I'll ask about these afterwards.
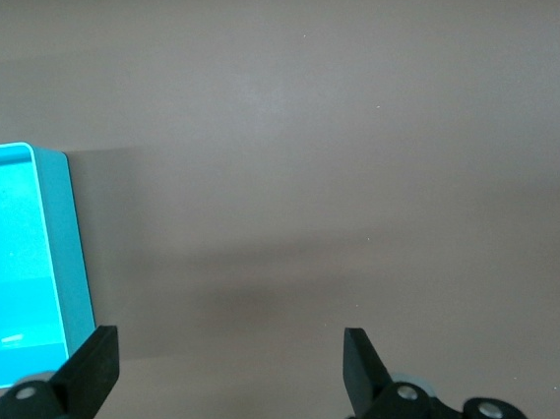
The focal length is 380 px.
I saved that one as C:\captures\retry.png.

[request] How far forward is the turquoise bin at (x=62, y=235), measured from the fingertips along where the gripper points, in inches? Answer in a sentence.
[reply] The remaining forward travel before the fingers are even with the turquoise bin at (x=62, y=235) is 14.3 in.
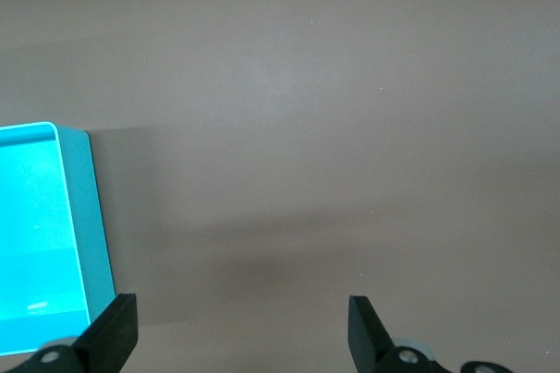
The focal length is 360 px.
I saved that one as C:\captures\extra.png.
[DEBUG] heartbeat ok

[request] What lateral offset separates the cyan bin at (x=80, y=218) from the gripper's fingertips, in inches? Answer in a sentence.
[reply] The horizontal offset in the image from the tool tip to the cyan bin at (x=80, y=218) is 10.1 in to the left.
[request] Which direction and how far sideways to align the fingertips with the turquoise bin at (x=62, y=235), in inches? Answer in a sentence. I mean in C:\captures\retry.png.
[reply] Taken left-right from the claw, the turquoise bin at (x=62, y=235) is located 10.3 in to the left.
